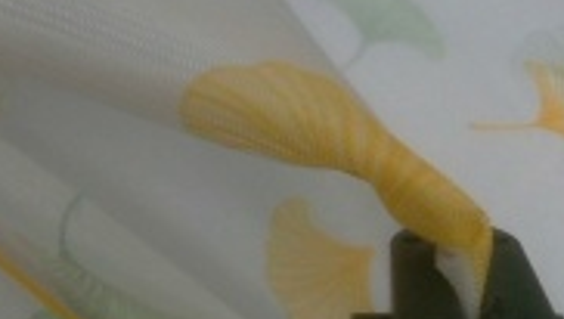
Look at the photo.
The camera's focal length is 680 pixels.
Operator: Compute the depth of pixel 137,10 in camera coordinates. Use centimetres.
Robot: 11.4
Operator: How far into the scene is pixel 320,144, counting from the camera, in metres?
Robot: 0.104
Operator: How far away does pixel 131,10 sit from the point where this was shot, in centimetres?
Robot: 11.3
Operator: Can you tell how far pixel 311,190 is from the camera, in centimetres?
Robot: 19.3
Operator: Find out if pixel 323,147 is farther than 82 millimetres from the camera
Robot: yes
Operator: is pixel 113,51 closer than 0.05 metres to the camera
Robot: no
